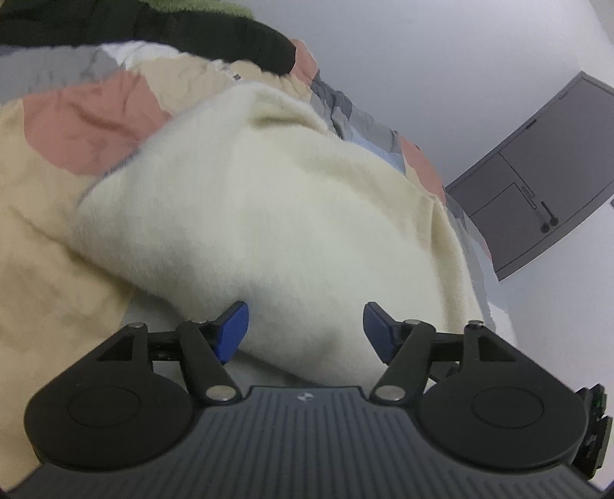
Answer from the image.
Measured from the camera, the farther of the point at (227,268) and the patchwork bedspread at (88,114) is the patchwork bedspread at (88,114).
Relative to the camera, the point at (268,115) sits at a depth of 0.275 m.
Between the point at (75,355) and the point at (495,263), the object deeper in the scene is the point at (495,263).
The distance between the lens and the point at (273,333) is 0.175 m.
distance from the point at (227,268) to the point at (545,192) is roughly 1.798 m
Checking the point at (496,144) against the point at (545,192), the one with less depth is the point at (545,192).
